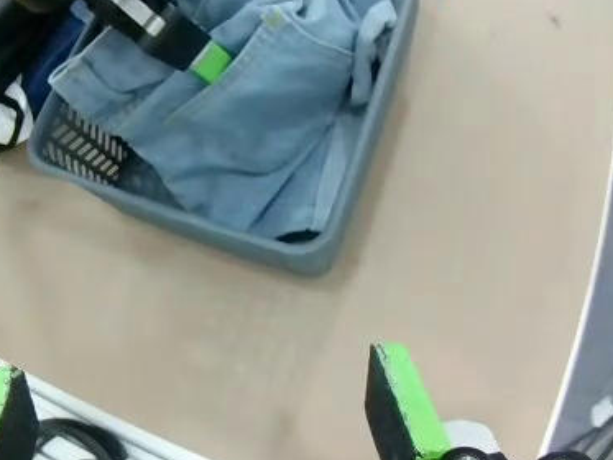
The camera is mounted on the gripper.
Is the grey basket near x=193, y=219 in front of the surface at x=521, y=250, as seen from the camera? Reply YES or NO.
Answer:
YES
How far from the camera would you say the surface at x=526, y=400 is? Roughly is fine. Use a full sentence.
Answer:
In this image, the depth of the surface at x=526, y=400 is roughly 42 centimetres.
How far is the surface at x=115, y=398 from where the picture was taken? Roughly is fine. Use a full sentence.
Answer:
The picture puts the surface at x=115, y=398 at a depth of 45 centimetres.
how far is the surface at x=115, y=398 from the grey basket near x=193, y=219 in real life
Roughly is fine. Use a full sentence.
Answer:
The direct distance between the grey basket near x=193, y=219 and the surface at x=115, y=398 works out to 19 centimetres.
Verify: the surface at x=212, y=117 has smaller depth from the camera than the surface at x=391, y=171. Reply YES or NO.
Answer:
YES
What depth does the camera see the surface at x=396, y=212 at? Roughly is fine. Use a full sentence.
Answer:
The picture puts the surface at x=396, y=212 at a depth of 47 centimetres.
